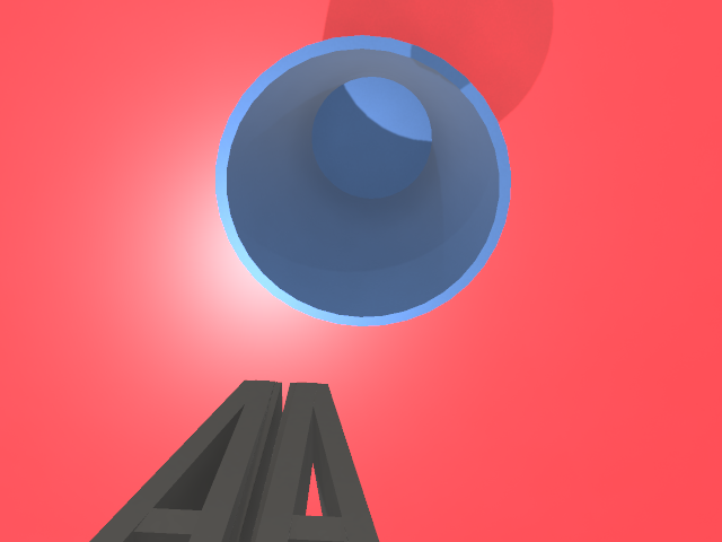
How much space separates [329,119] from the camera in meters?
0.23

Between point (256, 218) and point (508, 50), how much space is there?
12.2cm

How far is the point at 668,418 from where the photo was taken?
279 millimetres

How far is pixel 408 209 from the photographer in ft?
0.72

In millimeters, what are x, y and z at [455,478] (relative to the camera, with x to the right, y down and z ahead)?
(49, 108, 299)

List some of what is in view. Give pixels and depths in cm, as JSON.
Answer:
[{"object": "cup", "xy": [362, 181], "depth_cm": 23.8}]

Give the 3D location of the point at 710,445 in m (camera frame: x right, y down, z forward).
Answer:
(0.173, 0.086, 0.284)

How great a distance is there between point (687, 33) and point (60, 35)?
0.24 meters

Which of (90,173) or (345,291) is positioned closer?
(345,291)

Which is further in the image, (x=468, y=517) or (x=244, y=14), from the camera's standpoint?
(x=468, y=517)

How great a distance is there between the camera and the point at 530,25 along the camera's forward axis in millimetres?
217

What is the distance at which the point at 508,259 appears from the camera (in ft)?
0.83

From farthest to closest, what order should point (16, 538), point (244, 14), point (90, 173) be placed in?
point (16, 538) > point (90, 173) > point (244, 14)

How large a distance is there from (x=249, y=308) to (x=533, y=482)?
17.2 cm

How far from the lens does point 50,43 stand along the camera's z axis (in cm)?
22.7

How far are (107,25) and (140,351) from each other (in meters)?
0.15

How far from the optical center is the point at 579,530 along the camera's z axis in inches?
12.15

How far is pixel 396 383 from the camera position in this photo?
0.28 metres
